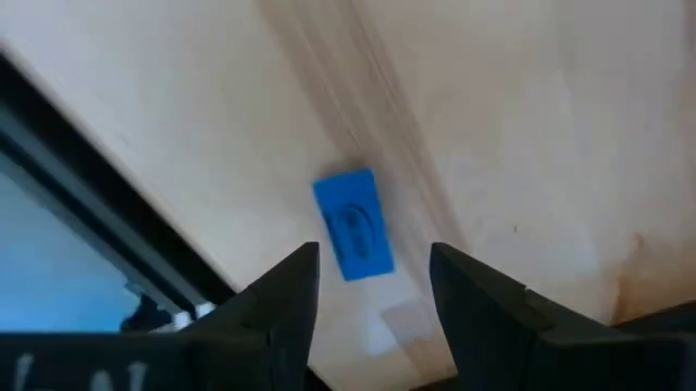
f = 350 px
By my estimate, the spot at [446, 59] is 10.8 centimetres from the camera.
The real-world distance between the spot at [474, 55] and the spot at [462, 112] is approximately 1.8 centimetres.
Between the spot at [487, 353] and the spot at [474, 55], the one lying at greater depth is the spot at [474, 55].
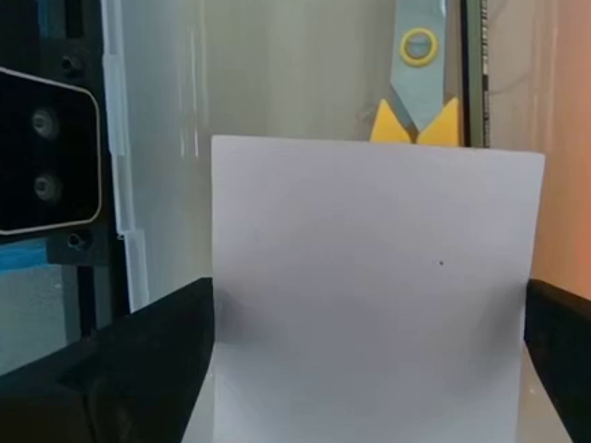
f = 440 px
By my estimate, the spot at [307, 196] is 9.9 centimetres from the camera.
The real-world distance between the spot at [527, 169] and the spot at [96, 101] is approximately 13.4 centimetres.
Between the spot at [300, 379] and the spot at [497, 98], the one lying at greater depth is the spot at [497, 98].
